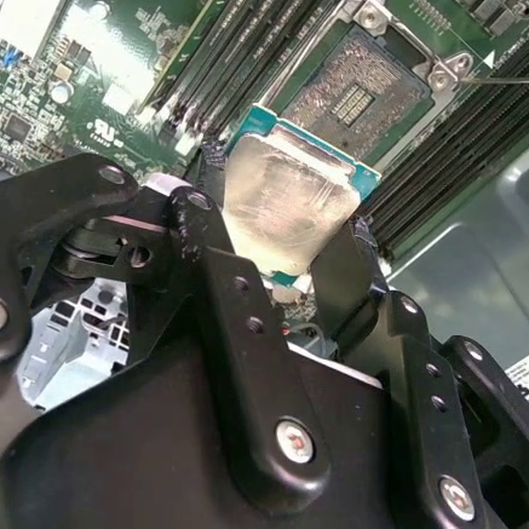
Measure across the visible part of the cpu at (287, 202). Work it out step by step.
Actual span ≈ 4.0 cm
Opposite edges: (225, 166), (336, 231)
Span in the image = √((336 - 225)² + (231 - 166)²) = 129 px
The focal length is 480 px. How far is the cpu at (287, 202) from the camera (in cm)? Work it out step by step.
Distance from the camera = focal length × actual span / span in the image = 480 × 4.0 / 129 = 14.9 cm
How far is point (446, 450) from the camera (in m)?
0.075
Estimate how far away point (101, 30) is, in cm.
22.2
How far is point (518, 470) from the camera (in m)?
0.091
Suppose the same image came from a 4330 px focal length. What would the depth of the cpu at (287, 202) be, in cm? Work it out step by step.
Distance from the camera = focal length × actual span / span in the image = 4330 × 4.0 / 129 = 134.3 cm
